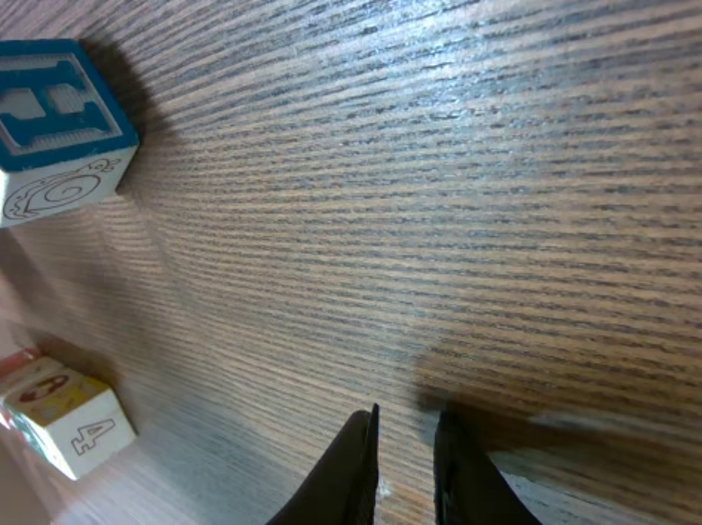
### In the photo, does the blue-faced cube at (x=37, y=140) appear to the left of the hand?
yes

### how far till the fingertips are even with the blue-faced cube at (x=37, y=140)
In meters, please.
Still 0.031 meters.

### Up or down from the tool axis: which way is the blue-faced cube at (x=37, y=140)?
Move up.

